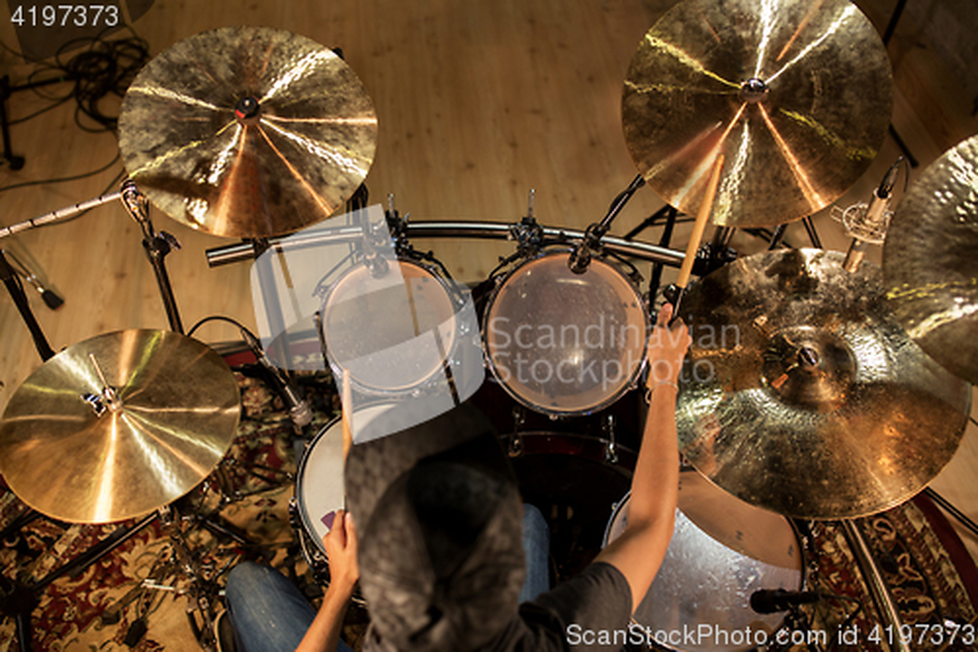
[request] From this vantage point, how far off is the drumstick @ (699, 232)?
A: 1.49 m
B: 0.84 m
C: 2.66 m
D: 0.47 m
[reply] A
